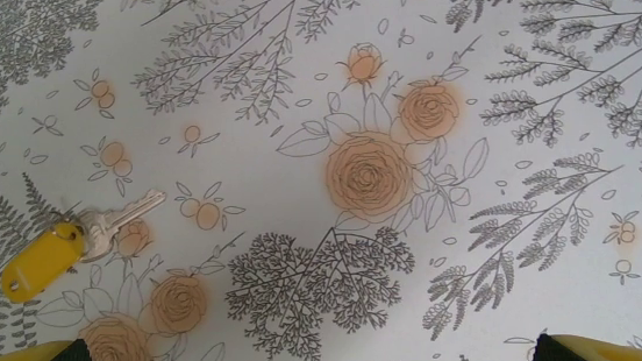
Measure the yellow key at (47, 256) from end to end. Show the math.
Actual span ≈ 5.0 cm
Edges: (5, 293), (80, 230)
Span in pixels = sqrt((80 - 5)^2 + (293 - 230)^2) = 98 px
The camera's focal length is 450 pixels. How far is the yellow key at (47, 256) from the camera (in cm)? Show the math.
Depth = focal length * actual span / span in pixels = 450 * 5.0 / 98 = 23.0 cm
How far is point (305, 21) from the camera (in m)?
0.23
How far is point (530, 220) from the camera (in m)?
0.20
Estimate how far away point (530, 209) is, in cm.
19.7
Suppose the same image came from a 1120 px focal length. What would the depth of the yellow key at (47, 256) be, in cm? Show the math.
Depth = focal length * actual span / span in pixels = 1120 * 5.0 / 98 = 57.1 cm
